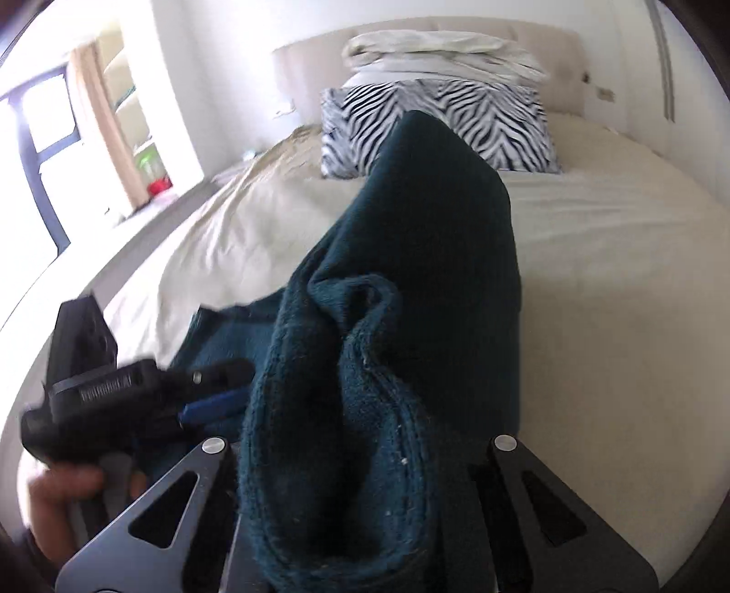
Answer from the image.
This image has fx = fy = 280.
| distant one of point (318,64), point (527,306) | point (318,64) |
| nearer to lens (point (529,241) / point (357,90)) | point (529,241) |
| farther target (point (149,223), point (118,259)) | point (149,223) |
